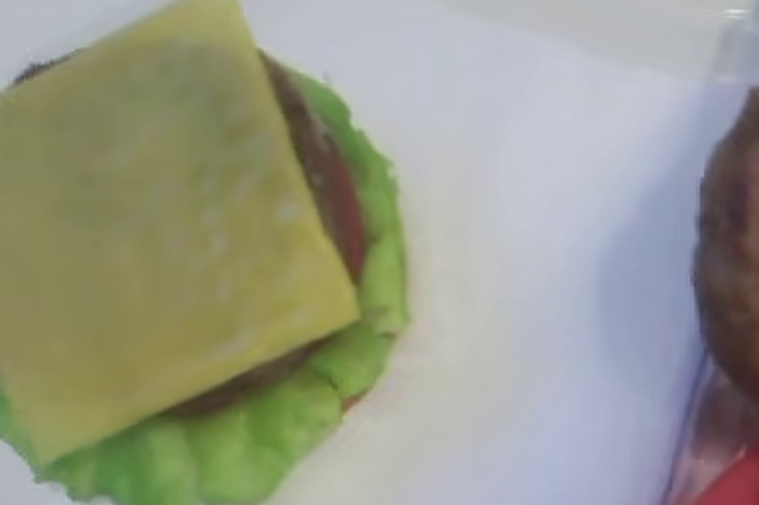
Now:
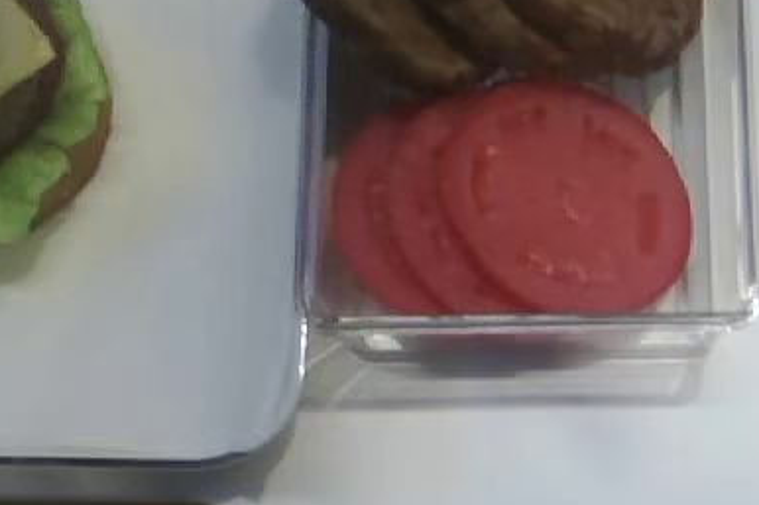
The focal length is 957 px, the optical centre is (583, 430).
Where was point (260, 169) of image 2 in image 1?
[568, 438]
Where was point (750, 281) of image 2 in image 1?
out of view
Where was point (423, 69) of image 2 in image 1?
out of view
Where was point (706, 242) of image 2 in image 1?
out of view
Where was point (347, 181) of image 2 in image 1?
out of view
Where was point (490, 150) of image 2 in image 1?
out of view
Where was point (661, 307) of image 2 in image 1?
out of view
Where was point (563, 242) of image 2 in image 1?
out of view
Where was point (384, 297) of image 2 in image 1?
out of view
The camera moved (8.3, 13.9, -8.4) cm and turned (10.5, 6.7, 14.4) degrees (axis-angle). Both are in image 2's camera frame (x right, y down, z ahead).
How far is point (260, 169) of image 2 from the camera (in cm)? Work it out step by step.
Same point in image 1: (568, 438)
Lens distortion: small
With the camera's turn undone = (568, 438) rotated by (-10.5, -6.7, -14.4) degrees = (480, 633)
Shift in y = 633 − 169 = 464 px
Pixels from centre = 633 − 430 = 203 px
Depth = (focal length × move down − pixels from centre × move ahead) / shift = (957 × 13.9 − 203 × (-8.4)) / 464 = (13302.3 − (-1705.2)) / 464 = 15007.5 / 464 = 32.3 cm
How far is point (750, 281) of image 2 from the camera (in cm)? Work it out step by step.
Same point in image 1: out of view, so can't triangulate
Depth by eye ≈ 27.4 cm
